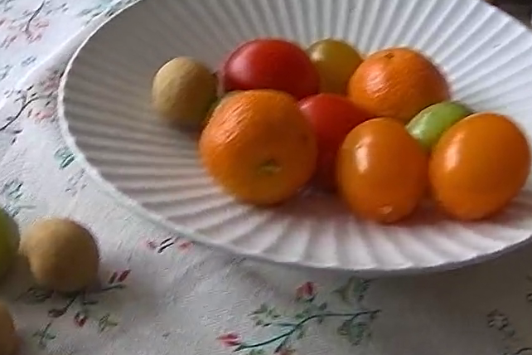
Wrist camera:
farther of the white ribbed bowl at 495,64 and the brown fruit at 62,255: the white ribbed bowl
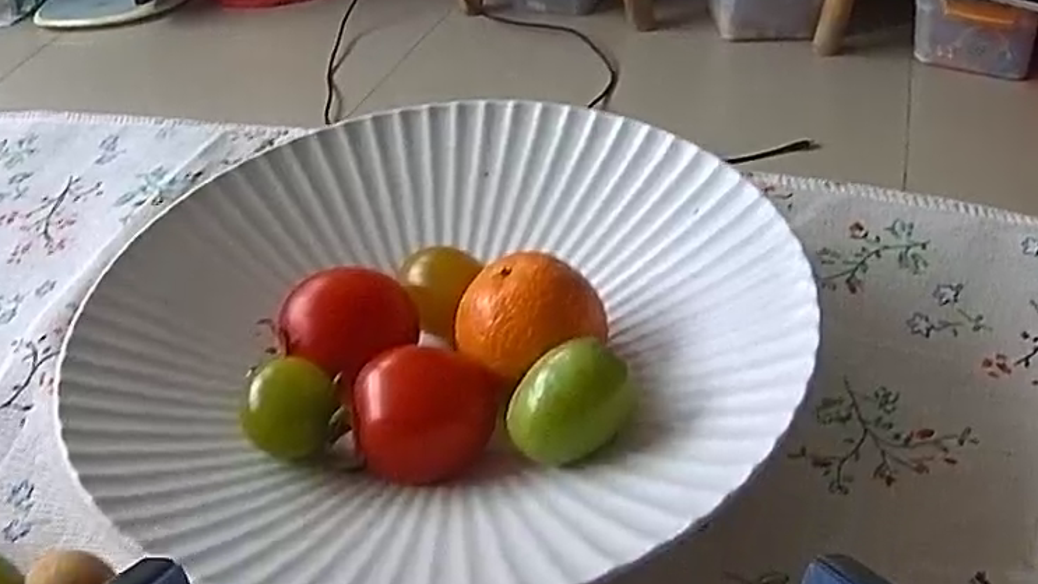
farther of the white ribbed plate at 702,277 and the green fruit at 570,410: the white ribbed plate
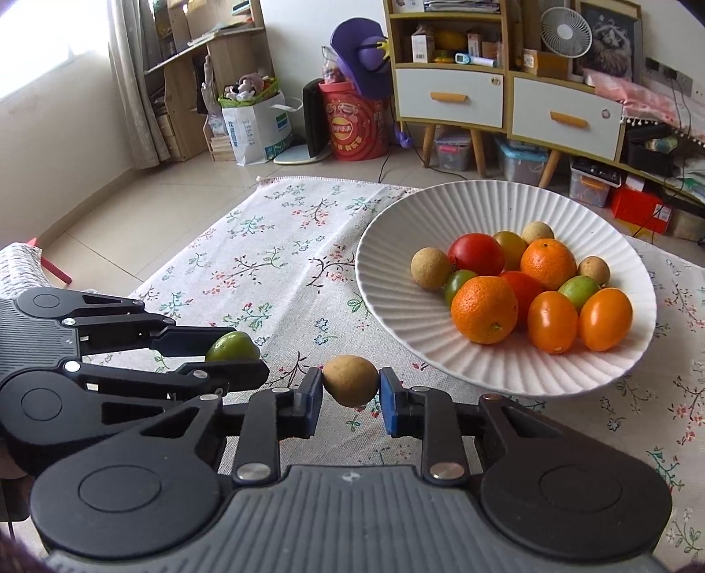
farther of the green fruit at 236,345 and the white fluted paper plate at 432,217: the white fluted paper plate
